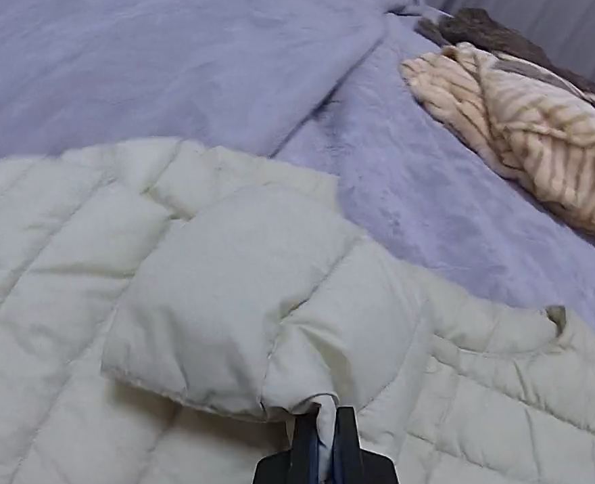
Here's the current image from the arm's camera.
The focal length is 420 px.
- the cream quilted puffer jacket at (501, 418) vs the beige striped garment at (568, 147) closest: the cream quilted puffer jacket
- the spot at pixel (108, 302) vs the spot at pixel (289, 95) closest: the spot at pixel (108, 302)
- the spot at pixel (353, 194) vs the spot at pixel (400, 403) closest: the spot at pixel (400, 403)
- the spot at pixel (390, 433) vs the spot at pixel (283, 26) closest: the spot at pixel (390, 433)
